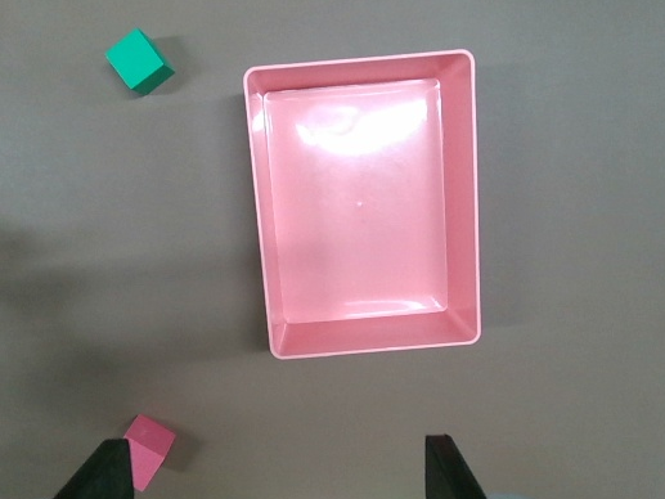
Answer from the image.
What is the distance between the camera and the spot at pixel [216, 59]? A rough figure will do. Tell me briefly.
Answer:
Somewhere near 24 in.
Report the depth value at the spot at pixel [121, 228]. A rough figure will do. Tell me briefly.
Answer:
25 in or so.
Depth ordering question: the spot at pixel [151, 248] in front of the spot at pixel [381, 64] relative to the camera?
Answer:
no
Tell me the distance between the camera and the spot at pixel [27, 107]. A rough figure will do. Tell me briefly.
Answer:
Somewhere near 24 in.
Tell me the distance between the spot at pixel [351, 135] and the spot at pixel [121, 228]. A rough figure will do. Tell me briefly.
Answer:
Approximately 12 in.
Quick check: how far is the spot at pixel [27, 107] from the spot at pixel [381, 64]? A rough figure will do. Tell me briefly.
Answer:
Just about 17 in.
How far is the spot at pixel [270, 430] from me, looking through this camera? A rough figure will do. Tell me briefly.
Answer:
Approximately 27 in.
